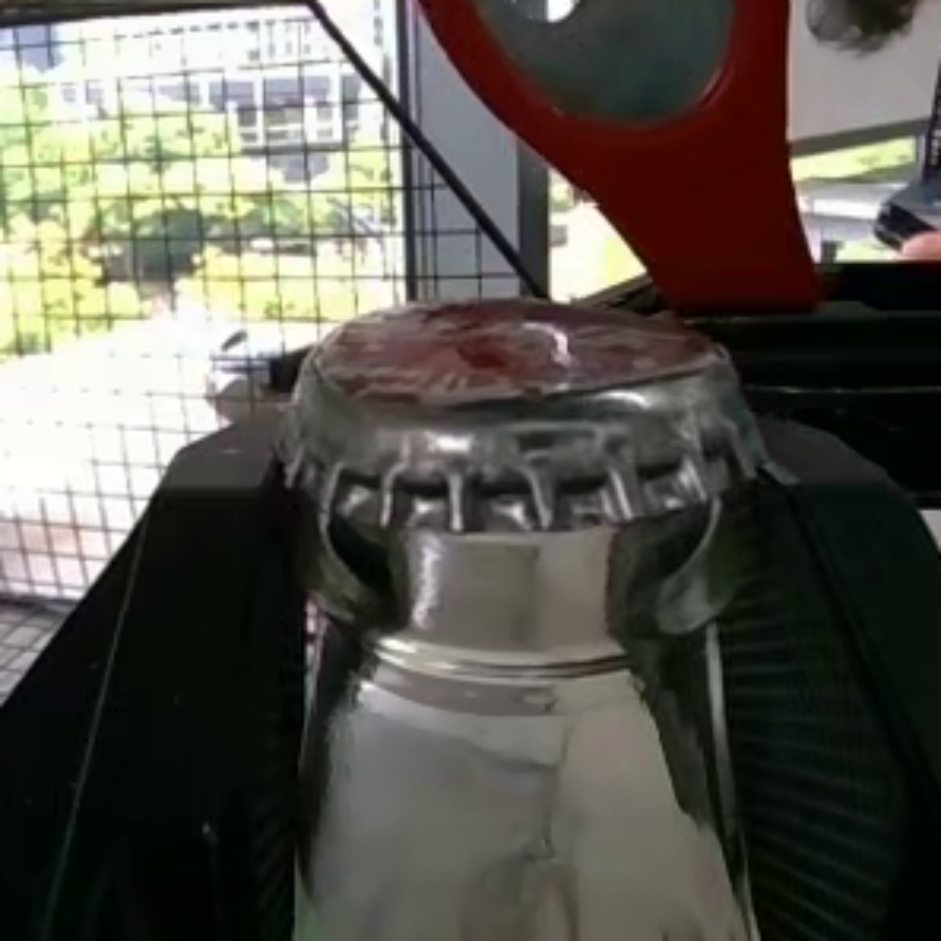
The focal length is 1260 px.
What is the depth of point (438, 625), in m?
0.078
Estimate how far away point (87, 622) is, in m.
0.077
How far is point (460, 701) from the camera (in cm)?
7.9
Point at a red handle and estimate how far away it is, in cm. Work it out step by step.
Pixel: (692, 185)
Endpoints: (444, 48), (788, 16)
Size in pixels = sqrt((788 - 444)^2 + (48 - 16)^2) = 345 px
True size: about 3.1 cm
Depth = focal length * true size / size in pixels = 1260 * 3.1 / 345 = 11.3 cm
